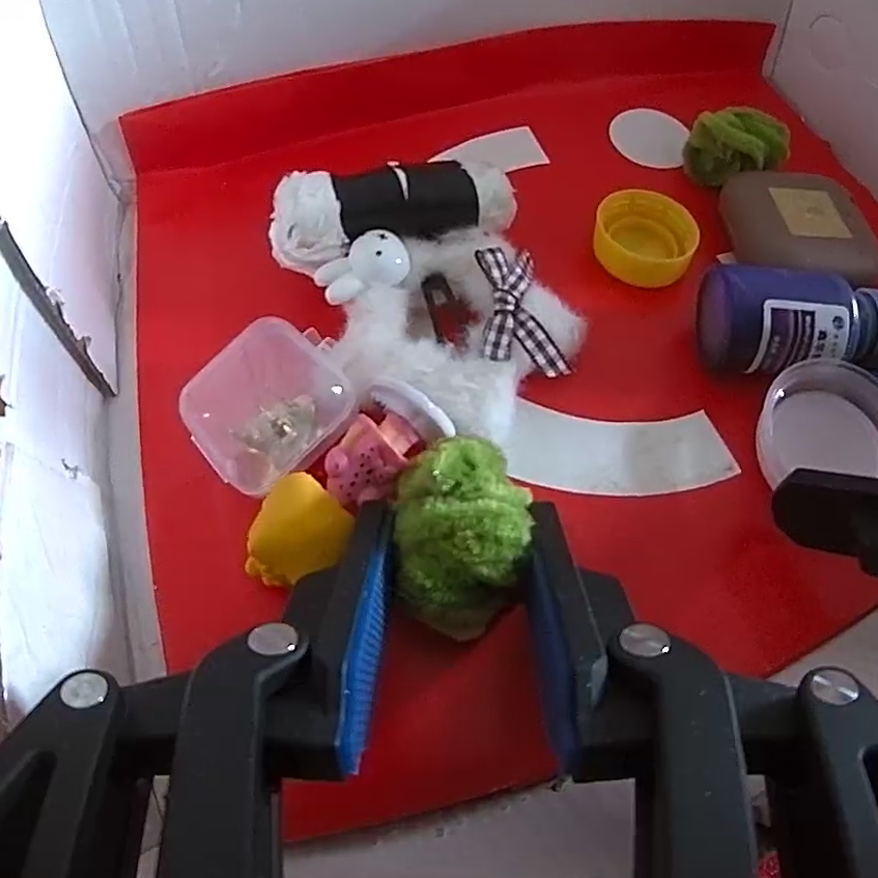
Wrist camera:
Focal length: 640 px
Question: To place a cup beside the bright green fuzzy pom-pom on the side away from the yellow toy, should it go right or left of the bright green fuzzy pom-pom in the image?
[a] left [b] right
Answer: [b]

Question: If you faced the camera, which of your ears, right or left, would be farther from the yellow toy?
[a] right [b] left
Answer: [b]

